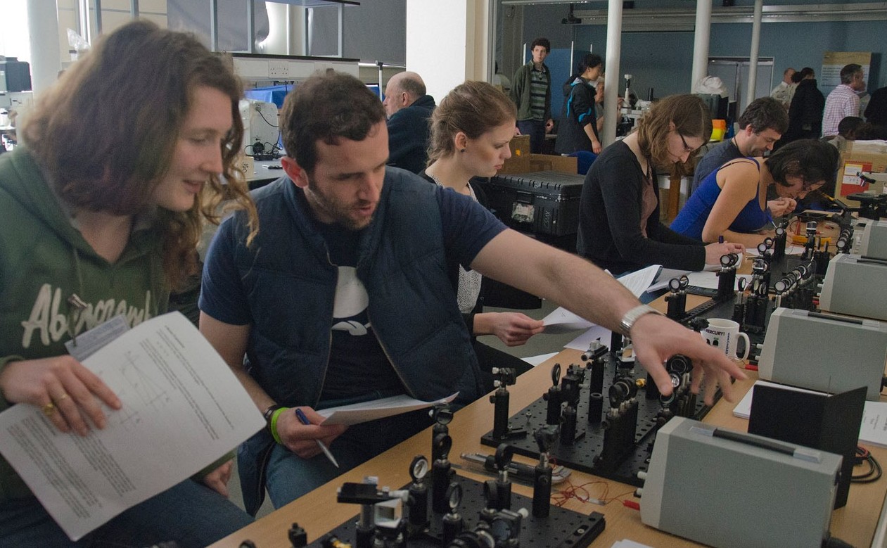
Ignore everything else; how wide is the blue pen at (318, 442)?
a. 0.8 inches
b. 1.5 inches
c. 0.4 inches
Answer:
c. 0.4 inches
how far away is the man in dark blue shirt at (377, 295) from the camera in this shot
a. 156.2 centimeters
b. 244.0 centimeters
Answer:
b. 244.0 centimeters
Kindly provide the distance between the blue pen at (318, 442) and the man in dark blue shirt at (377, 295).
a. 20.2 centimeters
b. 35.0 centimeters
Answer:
b. 35.0 centimeters
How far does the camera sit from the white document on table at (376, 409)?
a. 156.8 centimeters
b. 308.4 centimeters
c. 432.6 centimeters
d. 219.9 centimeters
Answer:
d. 219.9 centimeters
